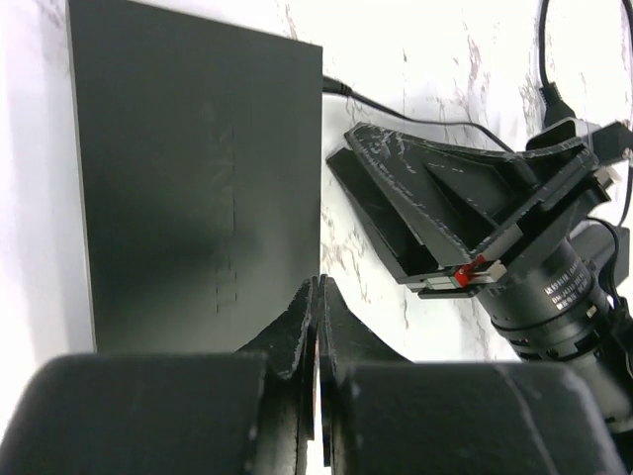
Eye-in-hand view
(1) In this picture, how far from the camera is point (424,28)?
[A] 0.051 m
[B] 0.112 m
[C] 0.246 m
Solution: C
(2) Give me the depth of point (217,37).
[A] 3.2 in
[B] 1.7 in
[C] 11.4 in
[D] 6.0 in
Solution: D
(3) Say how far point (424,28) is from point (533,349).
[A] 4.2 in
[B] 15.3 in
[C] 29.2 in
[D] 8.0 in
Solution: D
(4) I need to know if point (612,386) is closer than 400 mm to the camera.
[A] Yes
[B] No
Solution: A
